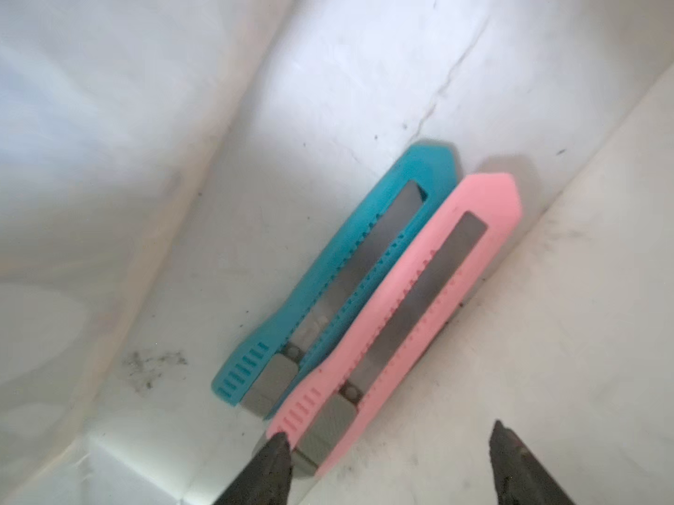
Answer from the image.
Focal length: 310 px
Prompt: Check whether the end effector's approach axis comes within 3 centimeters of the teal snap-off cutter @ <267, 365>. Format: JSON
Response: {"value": false}

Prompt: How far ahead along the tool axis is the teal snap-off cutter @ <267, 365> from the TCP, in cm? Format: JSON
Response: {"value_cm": 5}

